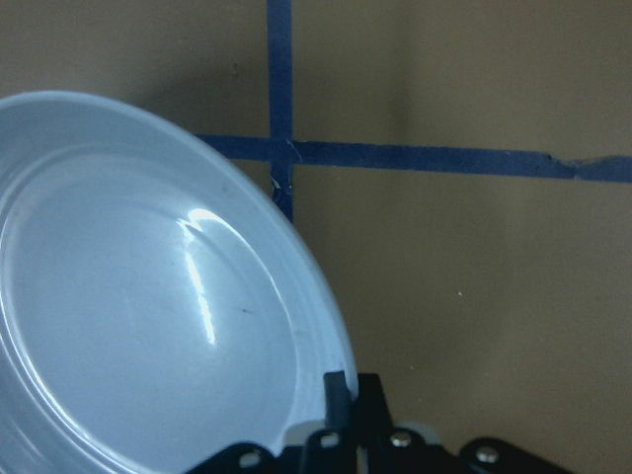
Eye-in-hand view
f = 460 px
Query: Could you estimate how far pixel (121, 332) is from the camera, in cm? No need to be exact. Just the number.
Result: 19
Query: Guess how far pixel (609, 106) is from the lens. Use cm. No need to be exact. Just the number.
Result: 16
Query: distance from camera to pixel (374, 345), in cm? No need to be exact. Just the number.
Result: 21
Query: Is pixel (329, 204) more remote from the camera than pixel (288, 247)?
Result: yes
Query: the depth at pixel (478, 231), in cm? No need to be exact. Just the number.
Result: 19
